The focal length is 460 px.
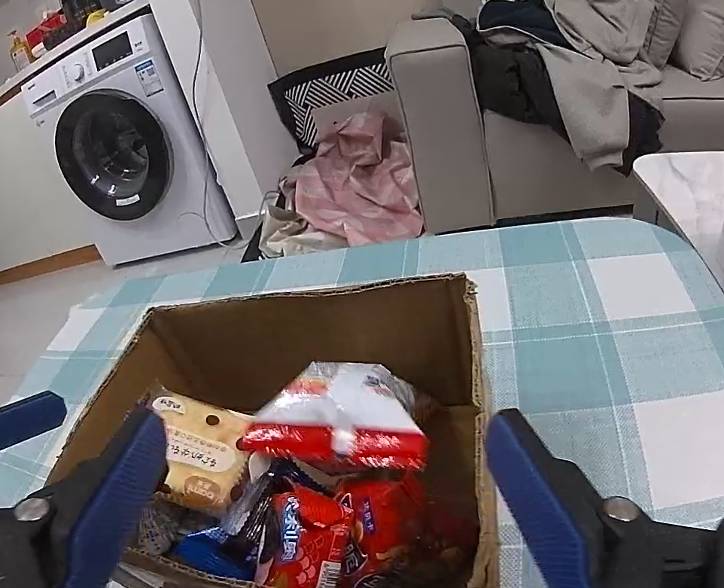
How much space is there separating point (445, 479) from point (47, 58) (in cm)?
171.5

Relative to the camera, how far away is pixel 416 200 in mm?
1320

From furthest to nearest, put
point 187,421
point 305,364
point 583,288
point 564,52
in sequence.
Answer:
1. point 564,52
2. point 583,288
3. point 305,364
4. point 187,421

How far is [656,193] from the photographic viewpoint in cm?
55.9

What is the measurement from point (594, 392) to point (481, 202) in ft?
3.129

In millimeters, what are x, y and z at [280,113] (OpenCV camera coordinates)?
(-310, -705, 1685)

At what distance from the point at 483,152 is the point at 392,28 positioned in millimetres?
824

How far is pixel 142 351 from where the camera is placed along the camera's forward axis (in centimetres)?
24.9

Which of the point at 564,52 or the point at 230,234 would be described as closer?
the point at 564,52

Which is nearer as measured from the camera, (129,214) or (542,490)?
(542,490)

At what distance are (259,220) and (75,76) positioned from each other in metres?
0.810

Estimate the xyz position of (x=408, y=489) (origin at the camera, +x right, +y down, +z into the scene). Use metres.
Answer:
(0.019, 0.077, 0.170)

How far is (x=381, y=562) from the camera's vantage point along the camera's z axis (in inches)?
6.16

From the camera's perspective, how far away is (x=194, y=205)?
145.4 centimetres

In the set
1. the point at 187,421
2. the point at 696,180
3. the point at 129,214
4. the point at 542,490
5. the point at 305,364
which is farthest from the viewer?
the point at 129,214

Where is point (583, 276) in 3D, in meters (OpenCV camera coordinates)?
(0.179, -0.014, 0.343)

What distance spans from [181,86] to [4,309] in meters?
1.476

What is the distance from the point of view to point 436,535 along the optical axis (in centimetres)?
17.3

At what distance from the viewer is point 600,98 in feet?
2.886

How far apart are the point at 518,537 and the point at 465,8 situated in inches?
62.40

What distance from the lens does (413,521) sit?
0.542ft

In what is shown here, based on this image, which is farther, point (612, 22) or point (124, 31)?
point (124, 31)

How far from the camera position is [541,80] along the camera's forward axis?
91.3cm
